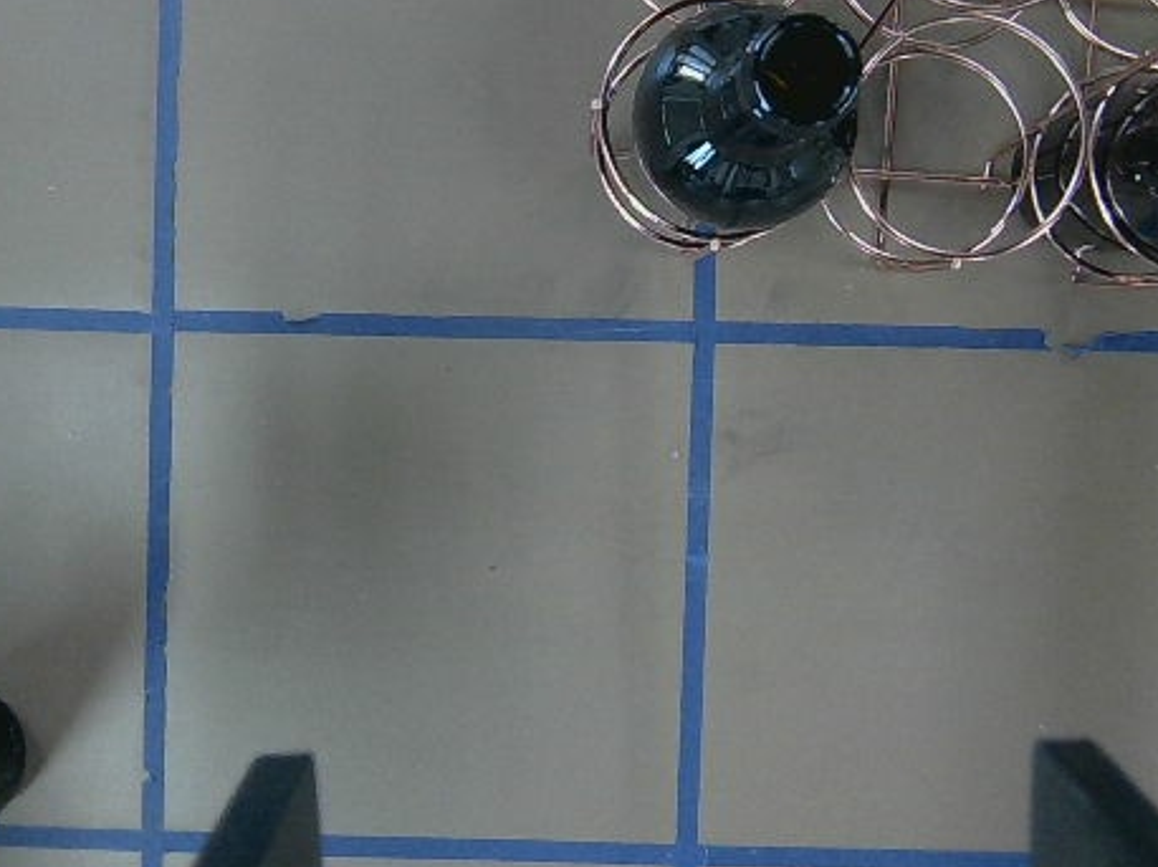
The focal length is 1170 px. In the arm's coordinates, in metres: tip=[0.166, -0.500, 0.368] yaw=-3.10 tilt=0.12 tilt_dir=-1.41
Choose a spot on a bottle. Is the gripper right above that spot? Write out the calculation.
Bottle: pixel (752, 89)
Going straight down, the gripper lands at: (622, 497)
Gap right in the picture ≈ 0.029 m
Gap up in the picture ≈ 0.122 m
Picture right, in the arm's axes = (cos(yaw), sin(yaw)) = (cos(-3.10), sin(-3.10)) = (-0.999, -0.042)
Picture up, in the arm's axes = (-sin(yaw), cos(yaw)) = (0.042, -0.999)
Move = gap right × picture right + gap up × picture up = 0.029 × (-0.999, -0.042) + 0.122 × (0.042, -0.999) = (-0.024, -0.123) m
Target = tip + move = (0.166, -0.500) + (-0.024, -0.123) = (0.142, -0.623) m
Distance to move = √((-0.024)² + (-0.123)²) = 0.125 m
Lined up (within 0.02 m)? 0.125 ≥ 0.02, so no
